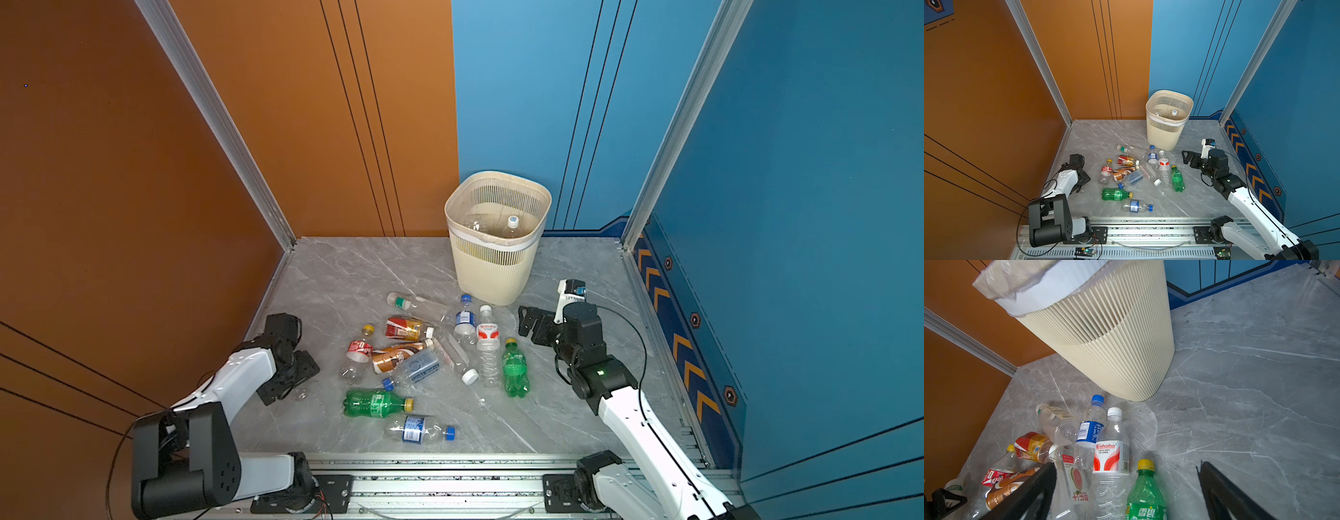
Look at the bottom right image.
What is the lateral distance, with direction, from the gripper tips to the green bottle at column 1146, row 498 (inches)? Leave out the unit. Use signs: + is right.
Answer:
1.2
remaining gripper advance to the green bottle at column 1146, row 498 (inches)? Leave out the unit.
Answer:
2.3
State the up/down offset of the green bottle at column 1146, row 498 from the gripper's pointing line in the tool frame. [inches] Leave out the unit. Positive means down.
Answer:
5.8
